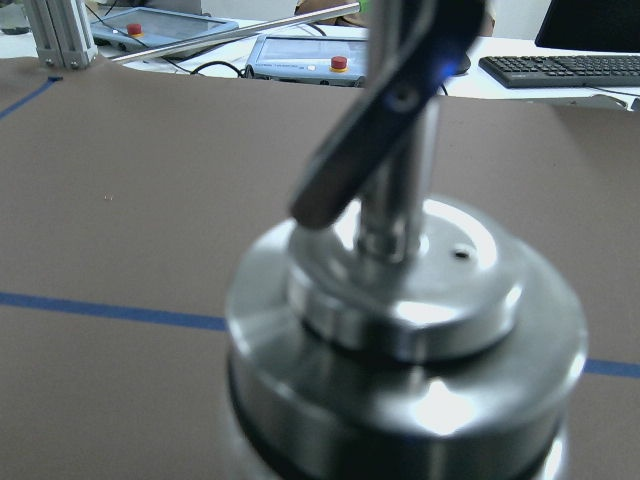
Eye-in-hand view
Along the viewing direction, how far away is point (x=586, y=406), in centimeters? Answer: 24.8 centimeters
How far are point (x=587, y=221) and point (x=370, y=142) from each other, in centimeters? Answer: 36.0 centimeters
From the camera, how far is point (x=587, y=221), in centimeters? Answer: 38.2 centimeters
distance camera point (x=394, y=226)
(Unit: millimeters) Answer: 108 millimeters
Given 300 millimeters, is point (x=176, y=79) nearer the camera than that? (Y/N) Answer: N
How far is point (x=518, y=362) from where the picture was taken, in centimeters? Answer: 10.7 centimeters
